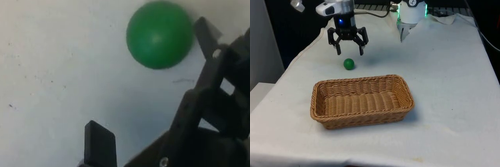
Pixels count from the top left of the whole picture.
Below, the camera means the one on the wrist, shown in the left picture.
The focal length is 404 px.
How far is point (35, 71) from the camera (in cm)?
32.4
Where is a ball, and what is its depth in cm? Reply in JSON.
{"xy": [158, 34], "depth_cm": 24.9}
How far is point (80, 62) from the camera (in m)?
0.31
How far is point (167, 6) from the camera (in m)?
0.25
